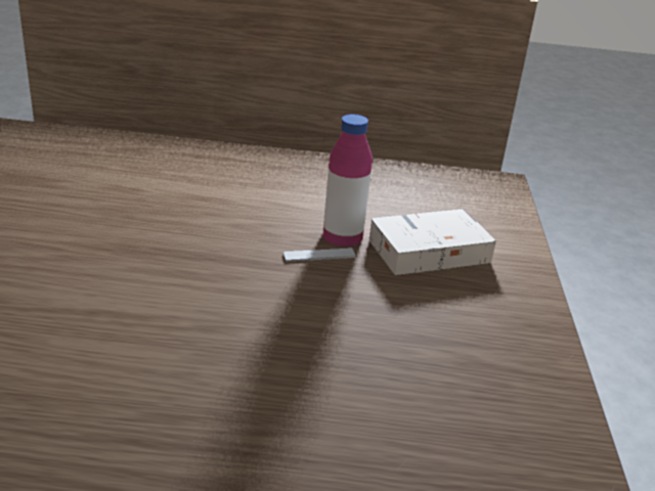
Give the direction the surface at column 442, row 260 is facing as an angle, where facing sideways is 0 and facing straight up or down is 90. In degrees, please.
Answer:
0
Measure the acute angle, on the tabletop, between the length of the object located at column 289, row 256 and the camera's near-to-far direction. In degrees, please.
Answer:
74
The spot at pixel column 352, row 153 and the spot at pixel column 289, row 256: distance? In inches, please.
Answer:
6
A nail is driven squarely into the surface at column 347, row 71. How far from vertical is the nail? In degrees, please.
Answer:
90
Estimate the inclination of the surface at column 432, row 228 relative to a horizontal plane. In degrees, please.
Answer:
0
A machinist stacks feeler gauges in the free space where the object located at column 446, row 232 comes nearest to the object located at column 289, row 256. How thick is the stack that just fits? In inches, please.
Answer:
1
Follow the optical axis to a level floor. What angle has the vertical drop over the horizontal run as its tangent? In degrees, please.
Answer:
31
